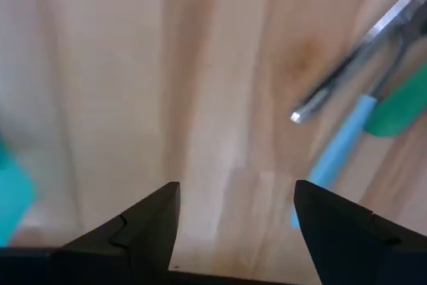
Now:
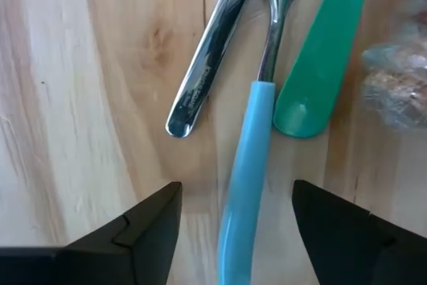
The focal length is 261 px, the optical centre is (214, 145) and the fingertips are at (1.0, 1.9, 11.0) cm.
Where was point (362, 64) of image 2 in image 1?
out of view
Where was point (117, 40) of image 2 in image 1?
[275, 43]
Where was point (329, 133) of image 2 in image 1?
[396, 138]
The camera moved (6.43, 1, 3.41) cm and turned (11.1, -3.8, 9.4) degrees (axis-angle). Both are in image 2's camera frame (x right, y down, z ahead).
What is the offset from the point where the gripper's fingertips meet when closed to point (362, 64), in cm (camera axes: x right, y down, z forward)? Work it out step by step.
Same point in image 1: out of view, so can't triangulate
Depth ≈ 9.1 cm
Right of the camera = (x − centre x) × depth ÷ focal length = (362 − 214) × 9.1 ÷ 261 = 5.2 cm
Down from the camera = (y − centre y) × depth ÷ focal length = (64 − 145) × 9.1 ÷ 261 = -2.8 cm
Offset = (right, down, depth) − fingertips = (5.2, -2.8, 9.1) − (1.0, 1.9, 11.0) = (4.2, -4.7, -1.9) cm
Would closing now pinch that exact spot? no
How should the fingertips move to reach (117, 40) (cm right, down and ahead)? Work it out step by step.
Same point in image 1: (275, 43)
Lens distortion: small
Corrected for the turn = (275, 43) rotated by (-11.1, 3.8, -9.4) degrees = (277, 87)
Shift in x = 277 − 117 = 160 px
Pixels from centre = 277 − 214 = 63 px
Depth = (focal length × move right − pixels from centre × move ahead) ÷ shift = (261 × 6.43 − 63 × 3.41) ÷ 160 = (1678.23 − 214.83) ÷ 160 = 1463.4 ÷ 160 = 9.1 cm
Right of the camera = (x − centre x) × depth ÷ focal length = (117 − 214) × 9.1 ÷ 261 = -3.4 cm
Down from the camera = (y − centre y) × depth ÷ focal length = (40 − 145) × 9.1 ÷ 261 = -3.7 cm
Offset = (right, down, depth) − fingertips = (-3.4, -3.7, 9.1) − (1.0, 1.9, 11.0) = (-4.4, -5.6, -1.9) cm
Would closing now pinch that exact spot? no
